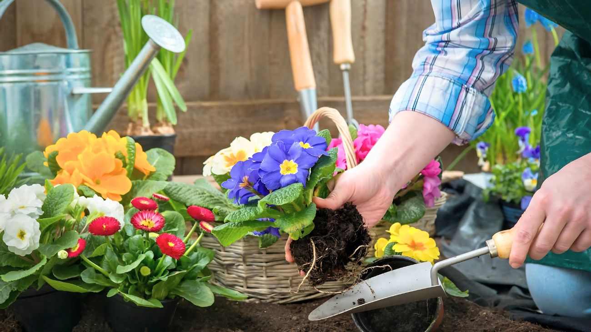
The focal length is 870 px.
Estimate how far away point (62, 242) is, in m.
0.949
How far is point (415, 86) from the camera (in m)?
1.044
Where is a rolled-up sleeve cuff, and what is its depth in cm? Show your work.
Position in the image: (446, 105)
Edges: (399, 88), (492, 120)
Apparent size = √((492 - 399)² + (120 - 88)²) = 98 px
Physical size ≈ 11.8 cm
Depth = focal length × physical size / apparent size = 870 × 11.8 / 98 = 104.8 cm
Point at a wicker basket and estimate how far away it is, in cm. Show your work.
Position in the image: (272, 259)
Edges: (247, 294), (346, 124)
Apparent size = √((346 - 247)² + (294 - 124)²) = 197 px
Physical size ≈ 25.1 cm
Depth = focal length × physical size / apparent size = 870 × 25.1 / 197 = 110.8 cm
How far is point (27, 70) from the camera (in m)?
1.236
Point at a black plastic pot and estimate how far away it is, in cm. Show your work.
Position in the image: (47, 309)
Edges: (8, 309), (80, 310)
Apparent size = √((80 - 8)² + (310 - 309)²) = 72 px
Physical size ≈ 8.1 cm
Depth = focal length × physical size / apparent size = 870 × 8.1 / 72 = 97.9 cm
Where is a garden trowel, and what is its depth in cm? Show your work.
Position in the image: (405, 283)
Edges: (308, 318), (512, 242)
Apparent size = √((512 - 308)² + (318 - 242)²) = 218 px
Physical size ≈ 23.1 cm
Depth = focal length × physical size / apparent size = 870 × 23.1 / 218 = 92.2 cm
